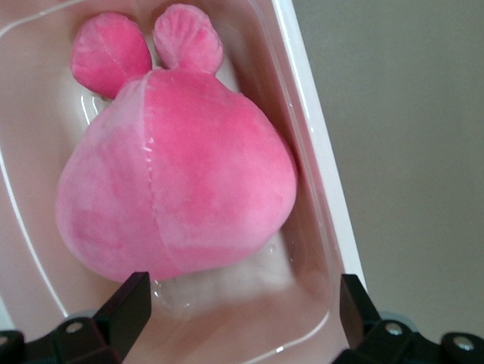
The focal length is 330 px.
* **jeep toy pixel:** Not in the image.
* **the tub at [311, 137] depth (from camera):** 20 cm.
